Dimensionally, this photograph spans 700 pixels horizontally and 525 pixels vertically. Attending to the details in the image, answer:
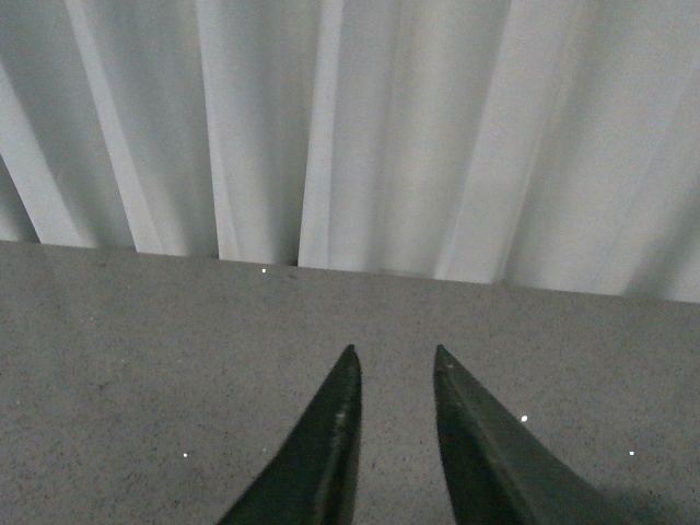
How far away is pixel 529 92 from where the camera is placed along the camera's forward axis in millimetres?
478

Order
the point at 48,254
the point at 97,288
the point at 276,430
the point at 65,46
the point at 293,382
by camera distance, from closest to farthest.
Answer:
the point at 276,430
the point at 293,382
the point at 65,46
the point at 97,288
the point at 48,254

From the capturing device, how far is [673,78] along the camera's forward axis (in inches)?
17.94

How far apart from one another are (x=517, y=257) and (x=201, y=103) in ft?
1.572

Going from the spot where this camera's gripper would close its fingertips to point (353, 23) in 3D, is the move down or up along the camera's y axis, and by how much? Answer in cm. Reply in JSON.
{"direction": "up", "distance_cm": 27.8}

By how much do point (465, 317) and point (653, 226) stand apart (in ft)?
0.907

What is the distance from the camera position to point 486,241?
0.602 metres

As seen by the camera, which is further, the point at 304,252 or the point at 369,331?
the point at 304,252

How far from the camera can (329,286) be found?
62.7cm

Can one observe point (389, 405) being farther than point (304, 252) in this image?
No

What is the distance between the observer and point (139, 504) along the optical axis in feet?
1.177

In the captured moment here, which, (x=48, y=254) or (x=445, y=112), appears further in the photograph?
(x=48, y=254)

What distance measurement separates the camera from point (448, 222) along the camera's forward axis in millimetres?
604

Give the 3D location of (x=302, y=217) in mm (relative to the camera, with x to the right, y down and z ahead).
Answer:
(-66, -73, 614)

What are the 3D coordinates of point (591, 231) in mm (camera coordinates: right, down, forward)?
(321, -50, 577)

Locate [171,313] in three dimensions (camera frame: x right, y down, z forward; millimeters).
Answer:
(-231, 58, 565)

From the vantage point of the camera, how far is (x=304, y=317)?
0.567m

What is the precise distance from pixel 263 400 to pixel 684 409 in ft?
1.462

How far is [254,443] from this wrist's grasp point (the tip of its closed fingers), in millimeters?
355

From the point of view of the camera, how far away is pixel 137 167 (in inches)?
22.32

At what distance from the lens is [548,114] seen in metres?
0.500

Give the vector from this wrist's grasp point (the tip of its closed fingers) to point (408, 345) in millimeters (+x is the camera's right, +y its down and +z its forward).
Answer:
(62, 71, 427)

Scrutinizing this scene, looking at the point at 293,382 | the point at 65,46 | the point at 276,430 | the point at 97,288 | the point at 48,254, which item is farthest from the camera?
the point at 48,254

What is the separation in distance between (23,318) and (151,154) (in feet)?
0.867

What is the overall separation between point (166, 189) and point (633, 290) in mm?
693

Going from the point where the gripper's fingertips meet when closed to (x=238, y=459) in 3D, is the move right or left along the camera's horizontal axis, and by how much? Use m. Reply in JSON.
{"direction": "left", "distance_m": 0.109}

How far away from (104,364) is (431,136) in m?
0.469
